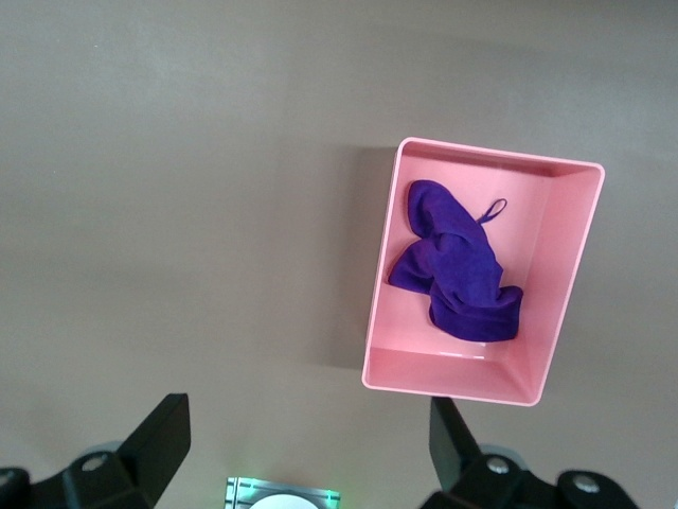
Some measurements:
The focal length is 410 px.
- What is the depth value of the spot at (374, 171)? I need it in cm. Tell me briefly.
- In camera coordinates, the spot at (374, 171) has a depth of 57 cm.
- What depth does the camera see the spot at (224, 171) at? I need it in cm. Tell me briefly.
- Measured from the camera, the spot at (224, 171) is 57 cm away.
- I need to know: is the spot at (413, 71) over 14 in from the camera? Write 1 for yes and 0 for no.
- 1
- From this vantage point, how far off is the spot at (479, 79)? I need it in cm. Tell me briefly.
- Relative to the camera, the spot at (479, 79) sits at a depth of 53 cm.
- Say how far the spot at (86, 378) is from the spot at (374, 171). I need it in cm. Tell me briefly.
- The spot at (86, 378) and the spot at (374, 171) sit about 56 cm from each other.
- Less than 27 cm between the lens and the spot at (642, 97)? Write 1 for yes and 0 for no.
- 0
